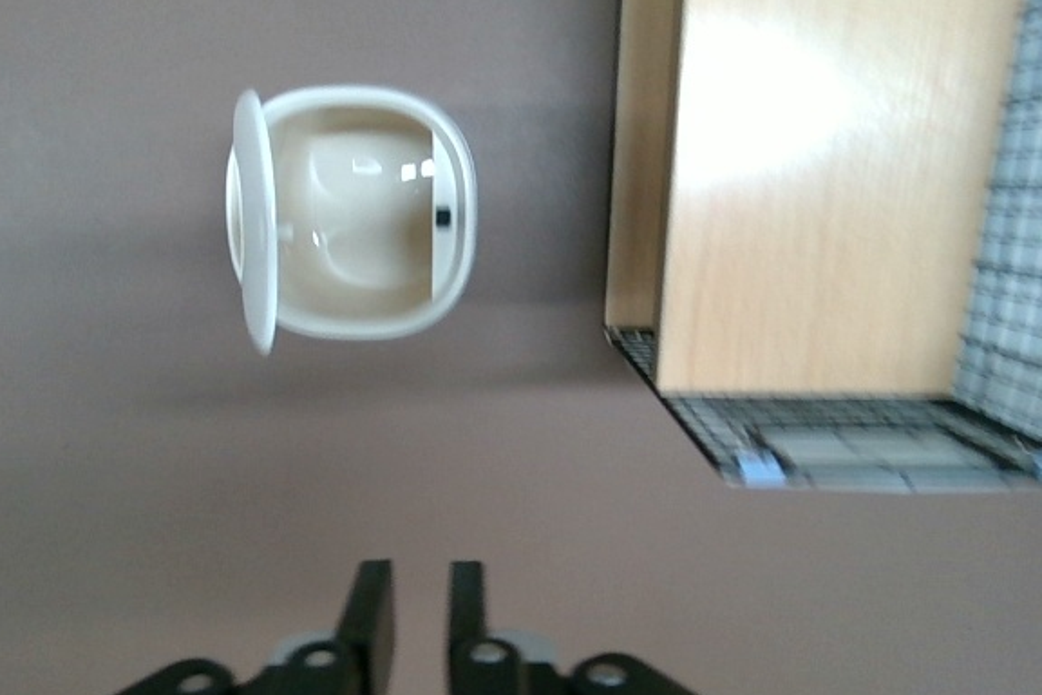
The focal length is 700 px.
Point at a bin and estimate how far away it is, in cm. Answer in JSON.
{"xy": [353, 212], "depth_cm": 49.6}
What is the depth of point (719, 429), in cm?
31.3
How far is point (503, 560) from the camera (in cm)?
56.4
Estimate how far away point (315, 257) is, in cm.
49.3
